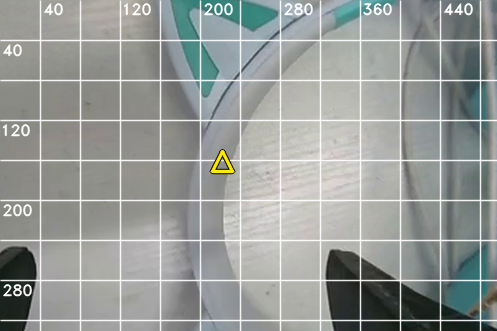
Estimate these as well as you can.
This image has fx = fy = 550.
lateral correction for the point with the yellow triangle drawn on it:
right
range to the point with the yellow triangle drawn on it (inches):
8.2
